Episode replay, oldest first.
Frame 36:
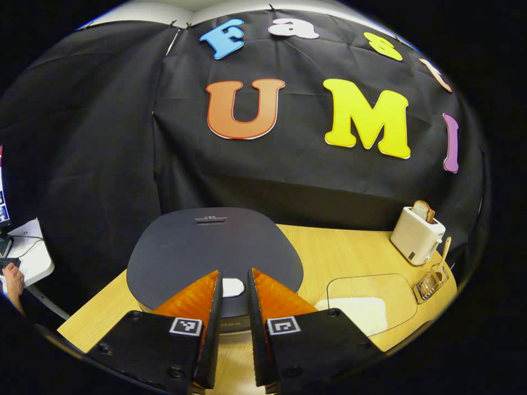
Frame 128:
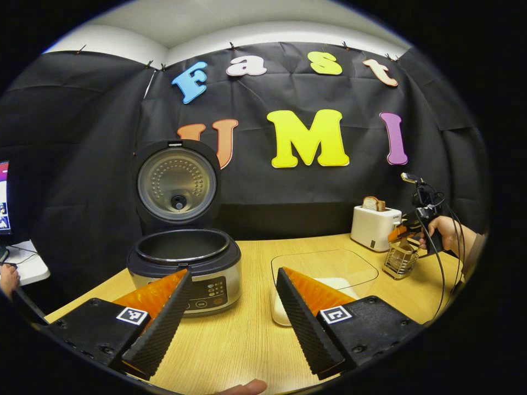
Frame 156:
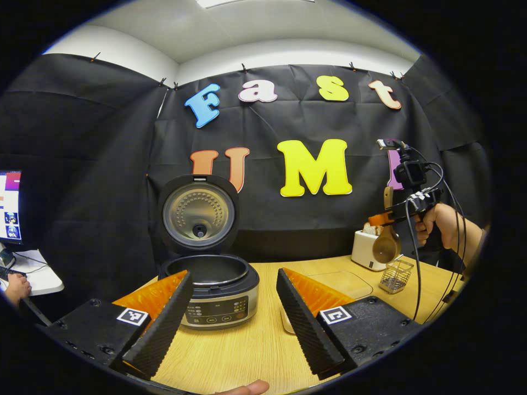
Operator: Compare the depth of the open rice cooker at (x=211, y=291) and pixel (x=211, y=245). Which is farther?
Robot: Pixel (x=211, y=245).
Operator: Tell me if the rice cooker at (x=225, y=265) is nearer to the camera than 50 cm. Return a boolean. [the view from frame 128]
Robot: True
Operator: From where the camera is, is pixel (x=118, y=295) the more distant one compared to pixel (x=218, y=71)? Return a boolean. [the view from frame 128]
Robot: False
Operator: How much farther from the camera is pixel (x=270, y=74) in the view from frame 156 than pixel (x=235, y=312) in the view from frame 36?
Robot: 68.5 cm.
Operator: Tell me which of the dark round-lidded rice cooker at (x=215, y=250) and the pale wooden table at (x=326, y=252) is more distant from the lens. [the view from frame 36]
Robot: The pale wooden table.
